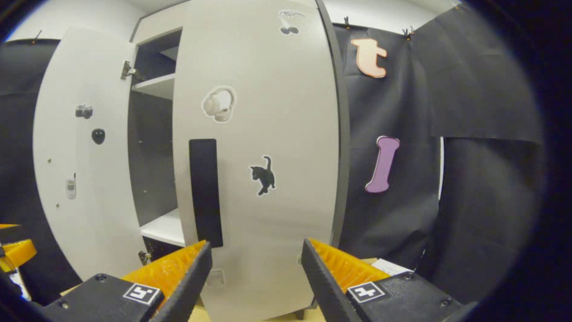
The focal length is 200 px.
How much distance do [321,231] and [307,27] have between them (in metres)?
0.428

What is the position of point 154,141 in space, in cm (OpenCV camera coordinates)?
(-37.9, -6.9, 47.4)

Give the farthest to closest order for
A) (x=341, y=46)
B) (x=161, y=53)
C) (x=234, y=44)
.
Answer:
(x=341, y=46)
(x=161, y=53)
(x=234, y=44)

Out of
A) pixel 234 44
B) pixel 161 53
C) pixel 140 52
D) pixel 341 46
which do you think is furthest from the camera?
pixel 341 46

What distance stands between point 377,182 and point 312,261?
2.755 ft

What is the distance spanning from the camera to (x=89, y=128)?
234mm

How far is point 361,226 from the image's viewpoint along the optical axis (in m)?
0.874

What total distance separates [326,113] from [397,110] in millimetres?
718

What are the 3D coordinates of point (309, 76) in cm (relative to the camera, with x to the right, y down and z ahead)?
(4.5, -15.9, 29.7)

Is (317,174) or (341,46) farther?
(341,46)

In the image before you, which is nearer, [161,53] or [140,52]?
[140,52]

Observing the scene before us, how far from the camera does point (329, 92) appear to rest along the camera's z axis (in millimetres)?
310

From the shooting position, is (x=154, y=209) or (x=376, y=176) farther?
(x=376, y=176)

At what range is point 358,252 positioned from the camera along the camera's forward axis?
89.1 cm

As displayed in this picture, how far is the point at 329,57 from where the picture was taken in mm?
303

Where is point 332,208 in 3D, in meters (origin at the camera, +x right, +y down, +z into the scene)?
(0.085, 0.093, 0.333)

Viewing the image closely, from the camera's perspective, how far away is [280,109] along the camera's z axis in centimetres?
28.6

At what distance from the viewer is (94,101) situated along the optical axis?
9.32 inches

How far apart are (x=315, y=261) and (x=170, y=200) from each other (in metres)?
0.608

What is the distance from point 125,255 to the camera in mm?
310

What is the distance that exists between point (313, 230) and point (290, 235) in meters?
0.044

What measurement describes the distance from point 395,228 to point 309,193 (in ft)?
2.764

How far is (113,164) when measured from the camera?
0.312 m
